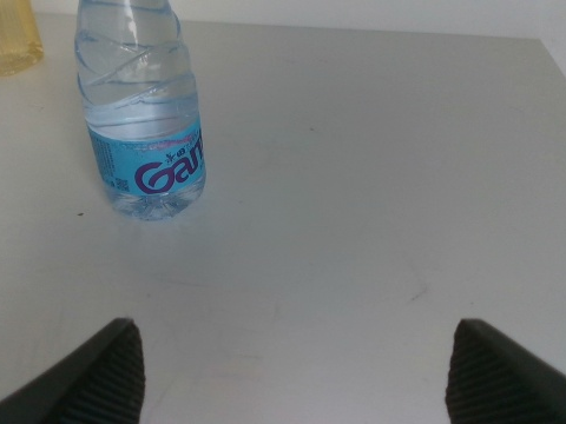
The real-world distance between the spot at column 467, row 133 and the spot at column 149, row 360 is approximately 30.9 centimeters.
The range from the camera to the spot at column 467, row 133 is 43.6 centimeters.
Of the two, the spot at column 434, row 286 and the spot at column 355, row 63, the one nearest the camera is the spot at column 434, row 286.
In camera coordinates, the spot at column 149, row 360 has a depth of 26.2 centimeters.
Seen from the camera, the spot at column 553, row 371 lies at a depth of 9.3 centimeters.
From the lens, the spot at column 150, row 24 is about 27.1 centimeters away.
